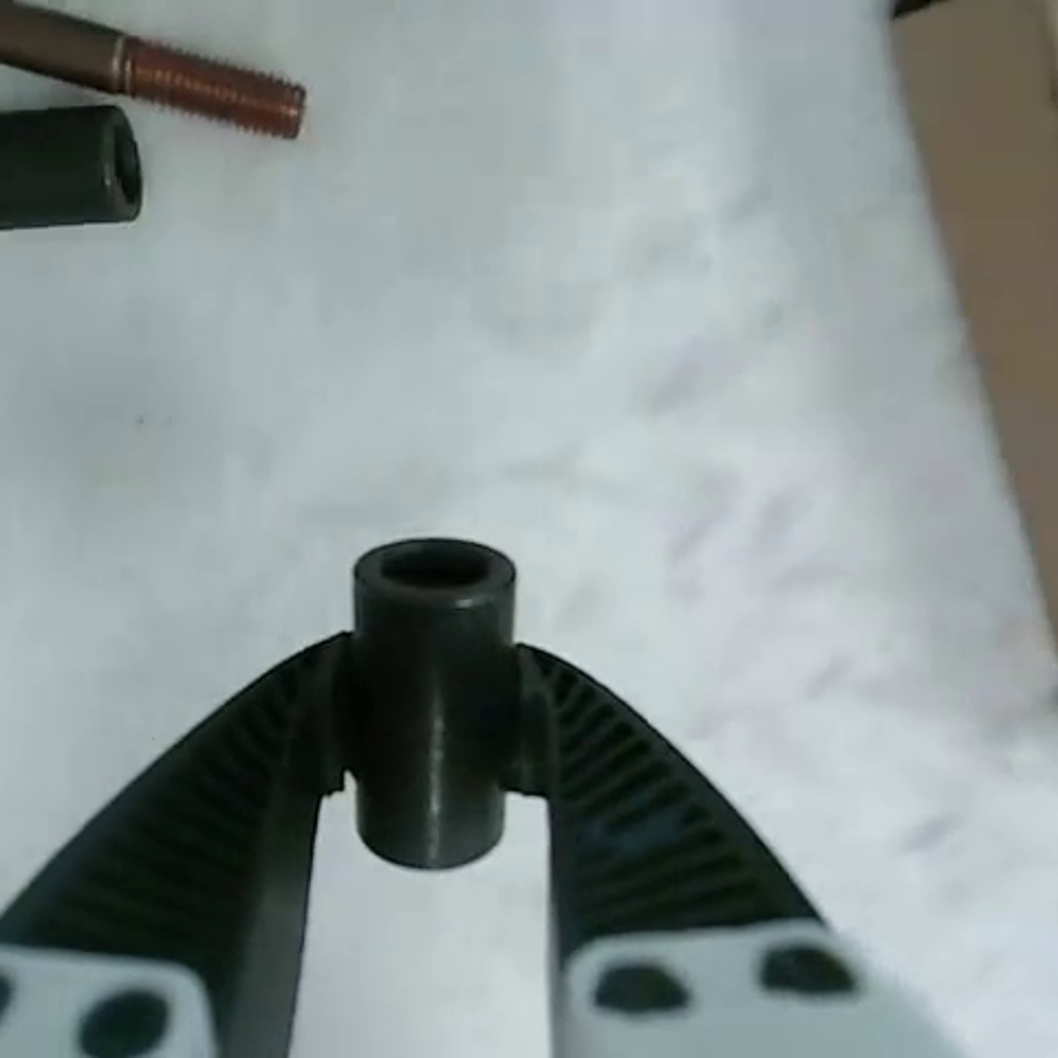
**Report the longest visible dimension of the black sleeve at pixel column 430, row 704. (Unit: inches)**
Probably 1.7 inches.

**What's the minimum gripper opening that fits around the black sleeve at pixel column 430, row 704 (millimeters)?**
Around 21 millimeters, I'd say.

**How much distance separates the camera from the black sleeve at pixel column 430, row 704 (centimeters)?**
Around 11.9 centimeters.

